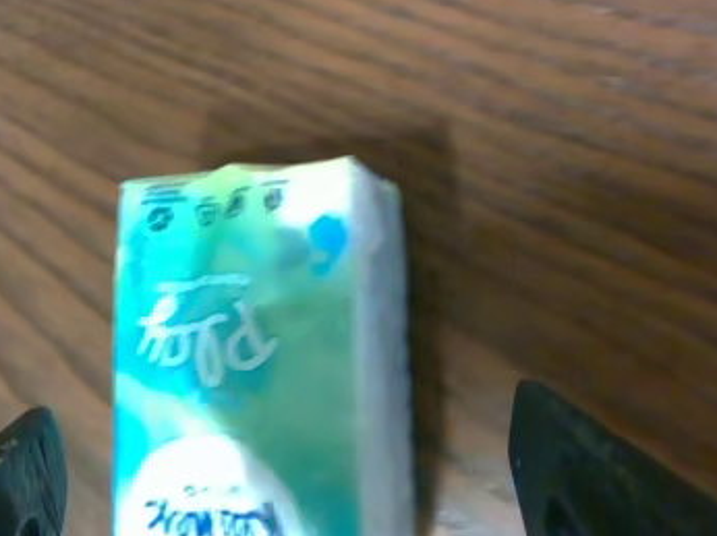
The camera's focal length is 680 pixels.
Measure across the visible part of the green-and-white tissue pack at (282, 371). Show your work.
Real size ≈ 5.4 cm
Edges: (115, 371), (407, 371)
Size in pixels = 407 − 115 = 292 px
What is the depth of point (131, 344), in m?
0.125
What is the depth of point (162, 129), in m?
0.167
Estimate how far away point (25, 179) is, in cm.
18.6
